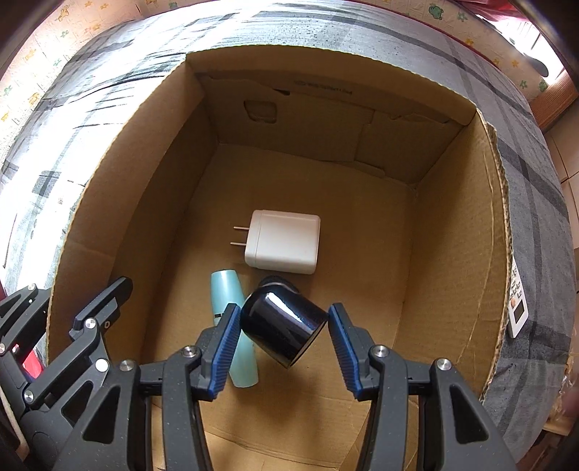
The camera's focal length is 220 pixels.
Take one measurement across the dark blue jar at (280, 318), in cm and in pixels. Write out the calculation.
Actual span ≈ 3.6 cm
Edge pixels: (259, 347), (300, 293)
Span in pixels = √((300 - 259)² + (347 - 293)²) = 68 px
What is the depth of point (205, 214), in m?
0.192
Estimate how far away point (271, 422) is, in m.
0.146
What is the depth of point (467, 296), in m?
0.085
